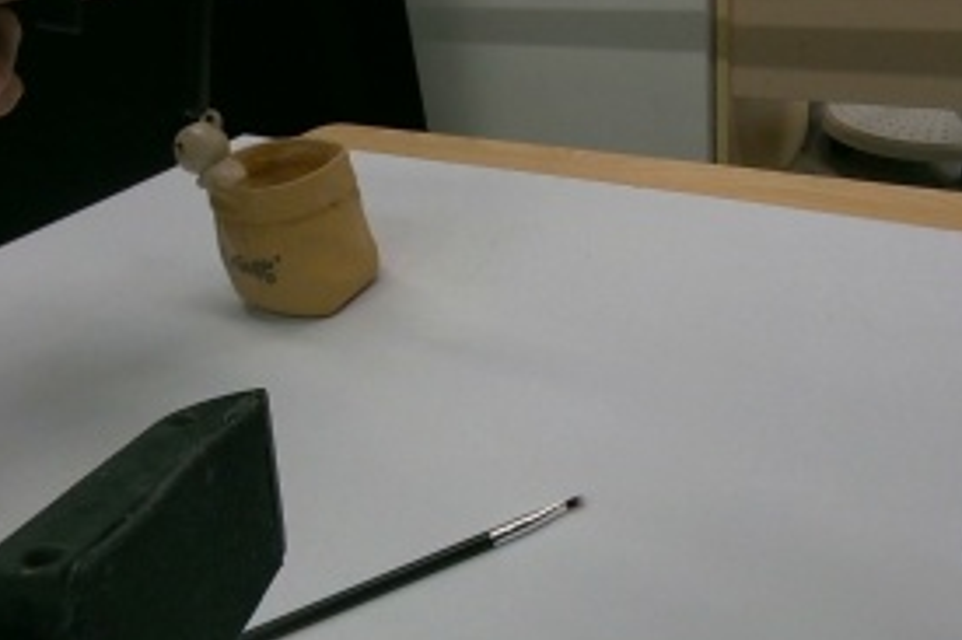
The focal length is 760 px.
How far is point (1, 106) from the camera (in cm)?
30.5
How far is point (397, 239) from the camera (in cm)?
48.0
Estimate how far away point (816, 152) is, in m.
2.013
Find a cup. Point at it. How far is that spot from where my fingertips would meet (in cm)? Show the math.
Where the fingertips would meet: at (615, 414), depth ≈ 11.2 cm
Cup: at (302, 257), depth ≈ 38.9 cm
Forward = object depth - fingertip depth = 38.9 - 11.2 = 27.7 cm
Right of the fingertips ≈ -13.8 cm
Down from the fingertips ≈ -6.4 cm
Total distance = sqrt(forward^2 + right^2 + down^2) = sqrt(27.7^2 + (-13.8)^2 + (-6.4)^2) = 31.6 cm
